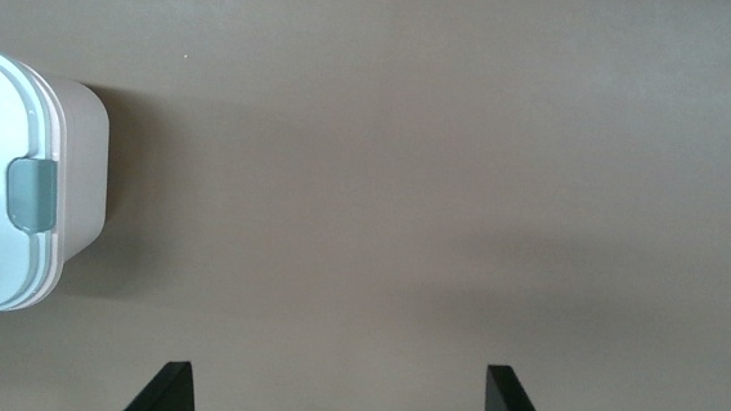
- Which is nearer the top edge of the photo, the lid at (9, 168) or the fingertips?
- The lid at (9, 168) is closer to the top edge than the fingertips.
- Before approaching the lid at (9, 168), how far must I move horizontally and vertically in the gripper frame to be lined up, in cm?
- Move the gripper 30.5 cm to the left and 5.3 cm up.
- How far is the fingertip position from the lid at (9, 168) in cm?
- I'd put it at 41.3 cm.
